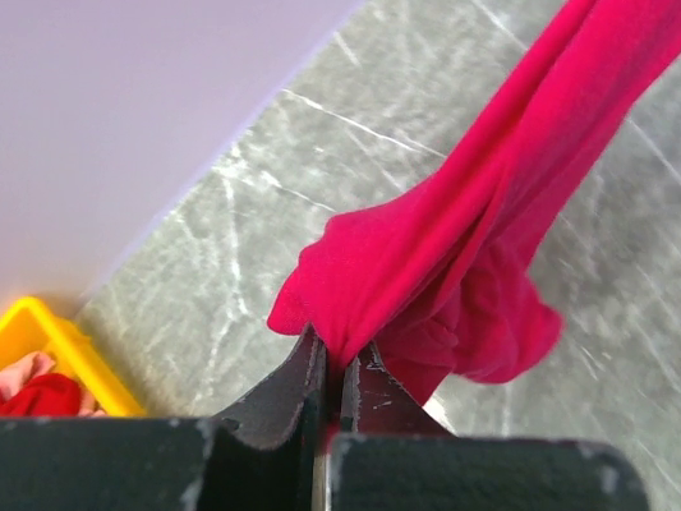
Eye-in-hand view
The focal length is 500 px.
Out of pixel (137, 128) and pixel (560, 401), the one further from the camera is pixel (137, 128).
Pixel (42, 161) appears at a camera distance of 0.459m.
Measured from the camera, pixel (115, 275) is 0.582m away.
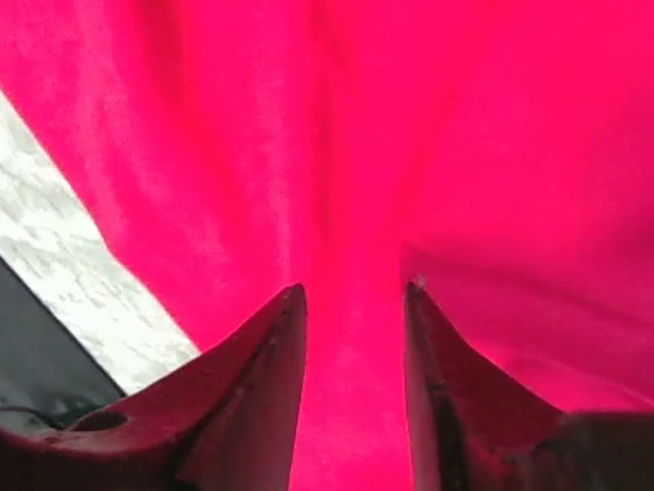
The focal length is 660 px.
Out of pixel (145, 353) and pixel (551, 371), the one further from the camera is pixel (145, 353).
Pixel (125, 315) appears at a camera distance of 0.268m.
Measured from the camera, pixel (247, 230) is 0.209m away.
